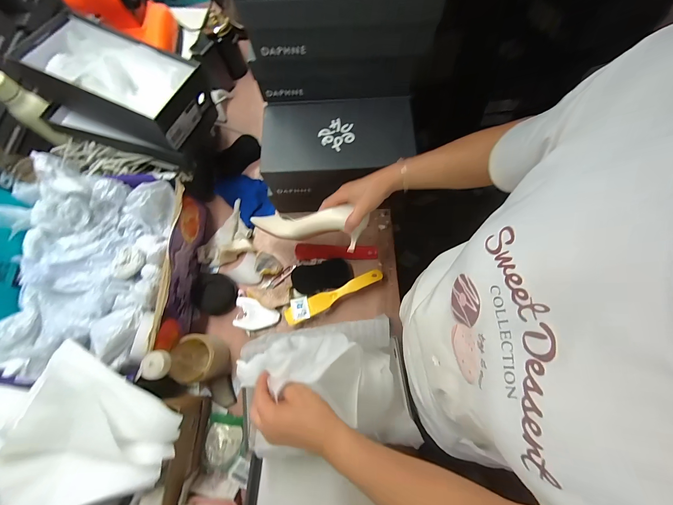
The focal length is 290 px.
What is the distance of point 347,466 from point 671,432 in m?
0.272

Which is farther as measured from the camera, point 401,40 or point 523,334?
point 401,40

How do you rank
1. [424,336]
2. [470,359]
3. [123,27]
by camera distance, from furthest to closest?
[123,27], [424,336], [470,359]

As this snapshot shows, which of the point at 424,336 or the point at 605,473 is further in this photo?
the point at 424,336

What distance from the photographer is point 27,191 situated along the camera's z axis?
0.543 m

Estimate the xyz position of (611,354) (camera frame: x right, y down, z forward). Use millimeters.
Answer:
(171, 63, 179)

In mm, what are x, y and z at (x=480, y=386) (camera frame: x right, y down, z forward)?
(134, 125, 267)

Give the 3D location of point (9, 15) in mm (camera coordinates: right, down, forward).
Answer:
(-747, -541, 656)

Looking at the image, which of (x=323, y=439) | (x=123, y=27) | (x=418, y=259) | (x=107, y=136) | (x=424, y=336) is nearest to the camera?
(x=323, y=439)

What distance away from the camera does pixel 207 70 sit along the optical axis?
75.8 centimetres

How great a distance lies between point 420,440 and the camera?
0.482 metres

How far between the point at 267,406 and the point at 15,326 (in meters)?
0.500

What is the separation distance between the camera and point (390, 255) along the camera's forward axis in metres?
0.678

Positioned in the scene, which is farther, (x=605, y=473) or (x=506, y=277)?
(x=506, y=277)

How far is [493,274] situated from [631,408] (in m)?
0.124

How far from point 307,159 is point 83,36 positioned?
529mm

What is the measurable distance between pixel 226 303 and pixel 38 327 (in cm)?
31.7

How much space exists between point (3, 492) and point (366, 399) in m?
0.580

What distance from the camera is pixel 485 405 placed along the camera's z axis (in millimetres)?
260

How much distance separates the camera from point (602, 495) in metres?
0.172

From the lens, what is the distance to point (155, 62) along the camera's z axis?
56.4cm

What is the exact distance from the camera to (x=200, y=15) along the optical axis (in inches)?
30.28

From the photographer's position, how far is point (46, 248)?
558mm
